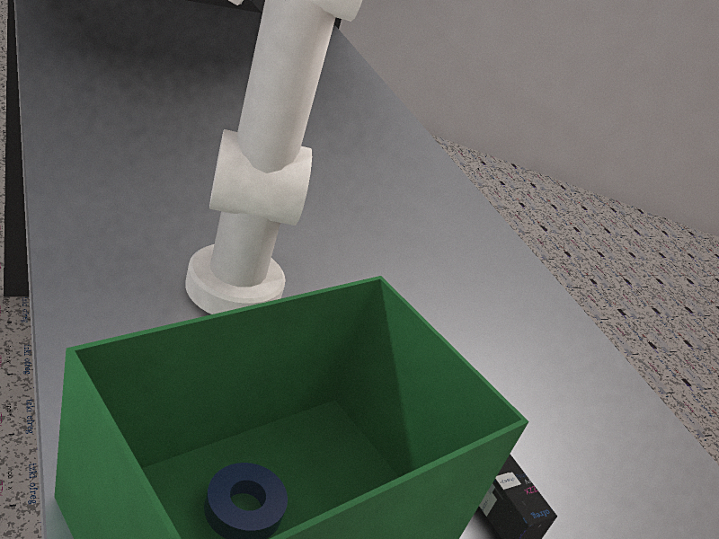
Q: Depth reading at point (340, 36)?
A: 1.836 m
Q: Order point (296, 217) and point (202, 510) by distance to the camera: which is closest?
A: point (202, 510)
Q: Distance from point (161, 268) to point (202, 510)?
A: 0.350 m
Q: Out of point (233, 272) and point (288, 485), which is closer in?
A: point (288, 485)
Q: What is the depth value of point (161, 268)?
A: 0.895 m
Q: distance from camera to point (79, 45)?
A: 1.352 m
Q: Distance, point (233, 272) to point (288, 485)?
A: 0.264 m
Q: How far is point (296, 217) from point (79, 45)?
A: 0.799 m
